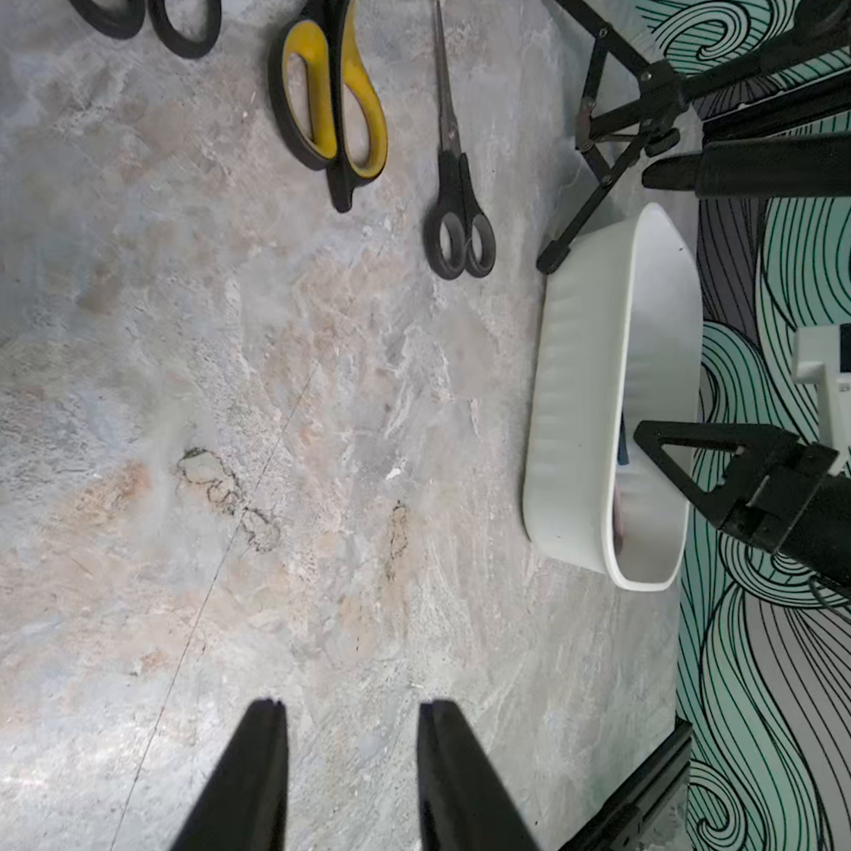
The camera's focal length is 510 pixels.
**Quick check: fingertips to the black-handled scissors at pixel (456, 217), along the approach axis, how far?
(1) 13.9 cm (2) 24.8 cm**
(2)

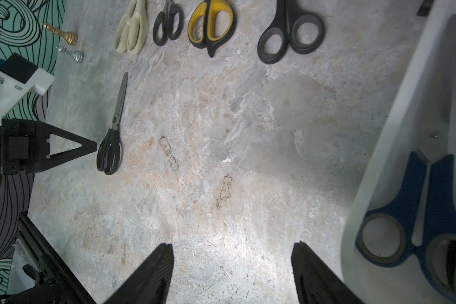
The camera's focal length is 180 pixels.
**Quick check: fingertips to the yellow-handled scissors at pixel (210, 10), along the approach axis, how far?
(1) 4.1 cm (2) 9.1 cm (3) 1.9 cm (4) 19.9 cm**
(4)

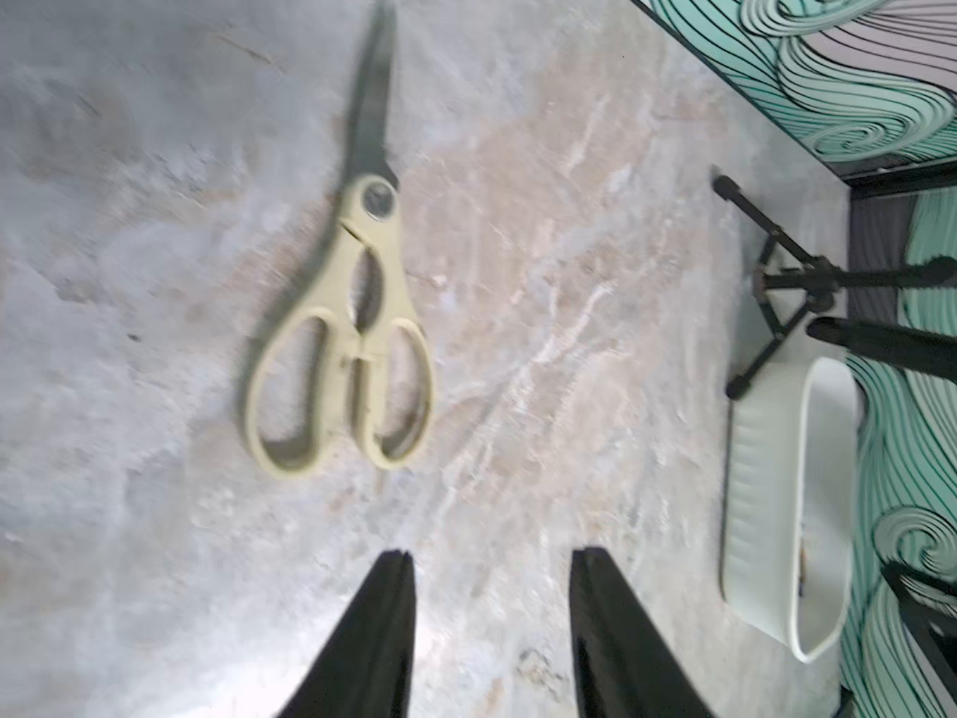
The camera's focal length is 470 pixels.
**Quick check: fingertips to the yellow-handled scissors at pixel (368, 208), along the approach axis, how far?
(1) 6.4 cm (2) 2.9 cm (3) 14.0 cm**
(3)

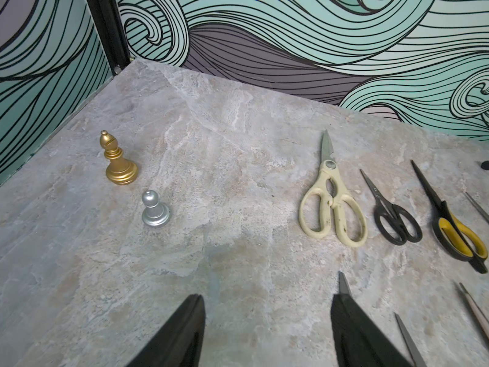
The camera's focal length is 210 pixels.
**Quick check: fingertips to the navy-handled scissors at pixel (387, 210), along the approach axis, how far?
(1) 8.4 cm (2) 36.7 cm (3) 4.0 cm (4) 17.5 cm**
(4)

